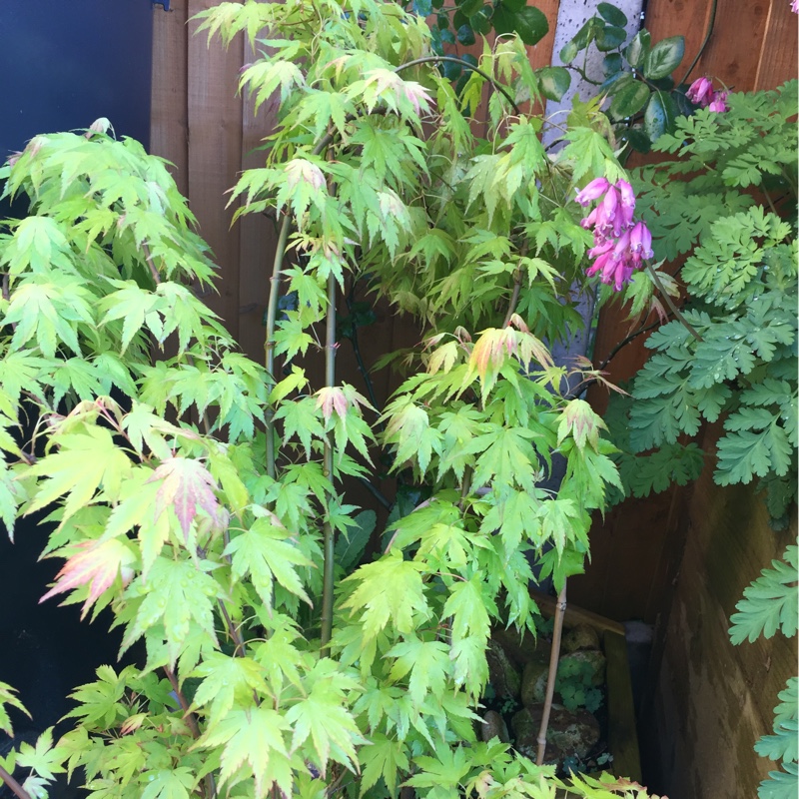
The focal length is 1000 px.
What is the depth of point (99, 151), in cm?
79.5
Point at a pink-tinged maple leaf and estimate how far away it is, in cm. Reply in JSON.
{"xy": [94, 569], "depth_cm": 64.0}
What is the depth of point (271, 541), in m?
0.705
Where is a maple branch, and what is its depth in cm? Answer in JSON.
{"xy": [329, 473], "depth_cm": 85.5}
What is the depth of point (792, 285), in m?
0.794
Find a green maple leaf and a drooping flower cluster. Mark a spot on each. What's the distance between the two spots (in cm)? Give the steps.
Green maple leaf: pixel (469, 632), depth ≈ 78.2 cm
Drooping flower cluster: pixel (614, 232), depth ≈ 80.8 cm
Gap across the image ≈ 33.9 cm
Depth gap = 80.8 - 78.2 = 2.6 cm
Straight-line distance = √(gap across the image² + depth gap²) = √(33.9² + 2.6²) = 34.0 cm
